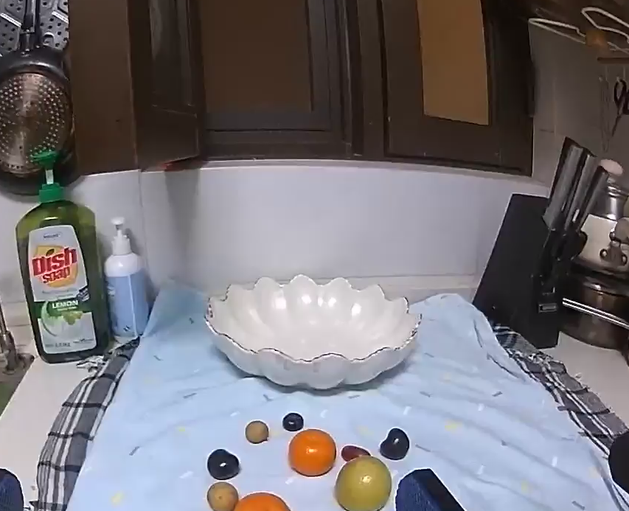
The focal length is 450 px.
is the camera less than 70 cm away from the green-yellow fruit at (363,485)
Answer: Yes
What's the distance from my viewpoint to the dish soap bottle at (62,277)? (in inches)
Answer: Roughly 20.9 in from the viewpoint.
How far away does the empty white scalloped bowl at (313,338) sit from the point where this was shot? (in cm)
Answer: 66.0 cm from the camera.
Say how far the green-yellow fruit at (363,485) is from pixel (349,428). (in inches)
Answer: 4.8 in
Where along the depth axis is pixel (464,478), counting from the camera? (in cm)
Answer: It's about 38.0 cm away.
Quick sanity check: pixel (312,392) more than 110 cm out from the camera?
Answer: No
